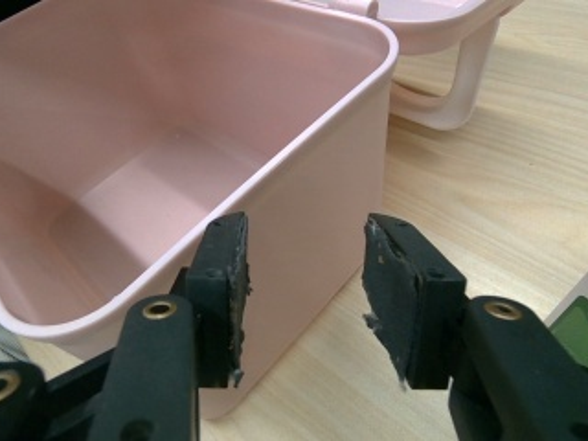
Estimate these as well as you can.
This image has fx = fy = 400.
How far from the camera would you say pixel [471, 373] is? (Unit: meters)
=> 0.070 meters
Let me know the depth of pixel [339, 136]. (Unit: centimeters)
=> 13.0 centimeters
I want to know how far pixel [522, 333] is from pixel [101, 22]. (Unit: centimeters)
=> 29.5 centimeters
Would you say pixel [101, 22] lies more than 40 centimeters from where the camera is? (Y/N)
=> N
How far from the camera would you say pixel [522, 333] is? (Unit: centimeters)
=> 6.4 centimeters
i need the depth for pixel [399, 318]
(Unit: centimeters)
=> 8.2 centimeters
